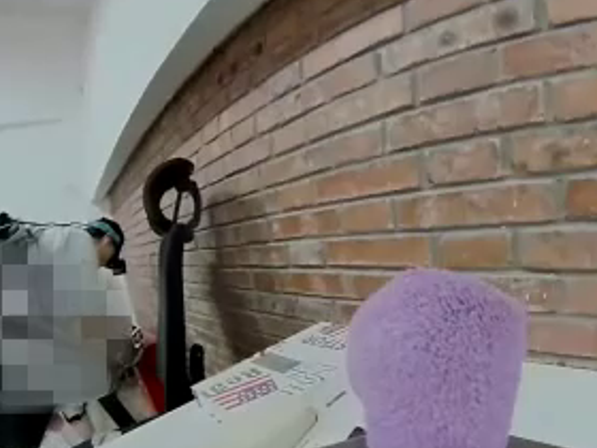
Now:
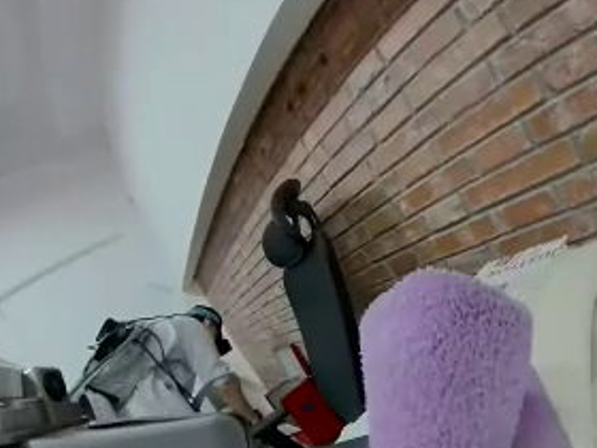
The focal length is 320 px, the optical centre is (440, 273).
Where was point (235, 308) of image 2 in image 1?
[132, 241]
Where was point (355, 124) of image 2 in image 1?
[260, 127]
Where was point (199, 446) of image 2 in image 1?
moved
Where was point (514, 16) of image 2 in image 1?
[425, 86]
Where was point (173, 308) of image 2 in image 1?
[76, 216]
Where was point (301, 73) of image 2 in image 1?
[238, 52]
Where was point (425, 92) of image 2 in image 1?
[322, 127]
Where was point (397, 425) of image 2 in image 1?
on the gripper
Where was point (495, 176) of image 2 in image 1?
[355, 241]
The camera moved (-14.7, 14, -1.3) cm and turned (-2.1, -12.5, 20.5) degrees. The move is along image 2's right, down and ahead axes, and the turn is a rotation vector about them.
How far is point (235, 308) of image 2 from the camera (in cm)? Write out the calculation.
In image 1: (132, 241)
Lens distortion: too large to triangulate
Estimated depth ~ 197.5 cm
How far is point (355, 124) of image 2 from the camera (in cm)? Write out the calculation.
In image 1: (260, 127)
Lens distortion: too large to triangulate
Estimated depth ~ 70.6 cm
